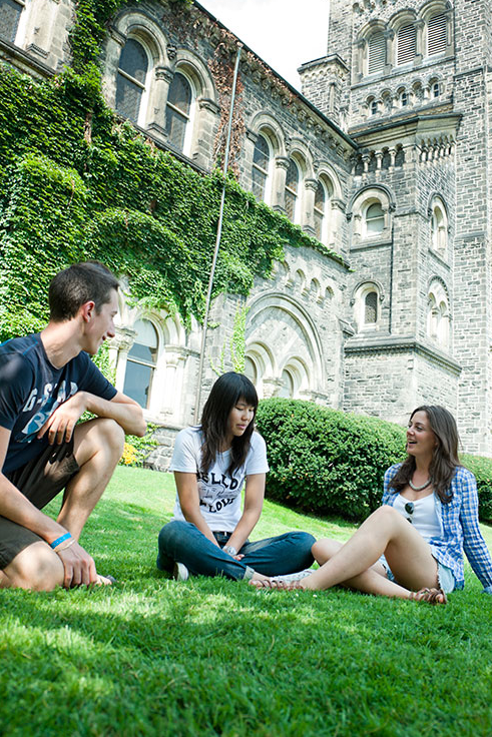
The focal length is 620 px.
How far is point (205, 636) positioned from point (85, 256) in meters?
10.3

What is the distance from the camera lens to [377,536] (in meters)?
3.71

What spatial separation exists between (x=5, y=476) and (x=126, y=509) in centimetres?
521

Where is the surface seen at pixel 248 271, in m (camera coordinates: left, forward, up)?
(-0.05, 15.42, 2.45)

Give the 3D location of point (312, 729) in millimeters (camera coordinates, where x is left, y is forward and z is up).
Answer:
(-181, 1781, -985)

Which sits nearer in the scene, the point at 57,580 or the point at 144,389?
the point at 57,580

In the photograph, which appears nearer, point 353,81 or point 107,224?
point 107,224

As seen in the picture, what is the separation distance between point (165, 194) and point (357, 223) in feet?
34.6

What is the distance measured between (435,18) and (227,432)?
29266mm

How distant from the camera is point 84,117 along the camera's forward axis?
12114 millimetres

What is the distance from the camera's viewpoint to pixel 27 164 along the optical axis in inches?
427

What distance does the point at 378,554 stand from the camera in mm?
3765

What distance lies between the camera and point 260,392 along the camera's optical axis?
16.6m

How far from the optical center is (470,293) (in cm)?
2373

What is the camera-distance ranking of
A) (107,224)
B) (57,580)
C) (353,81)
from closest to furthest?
1. (57,580)
2. (107,224)
3. (353,81)

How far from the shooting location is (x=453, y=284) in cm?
2413

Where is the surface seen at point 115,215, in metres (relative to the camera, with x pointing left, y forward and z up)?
(2.65, 12.37, 3.11)

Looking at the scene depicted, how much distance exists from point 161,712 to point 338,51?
104ft

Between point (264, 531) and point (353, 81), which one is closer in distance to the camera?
point (264, 531)

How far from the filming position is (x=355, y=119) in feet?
90.7

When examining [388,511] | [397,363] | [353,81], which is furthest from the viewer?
[353,81]

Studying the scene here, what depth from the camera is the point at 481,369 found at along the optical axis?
2324 cm

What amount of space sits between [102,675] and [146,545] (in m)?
4.10
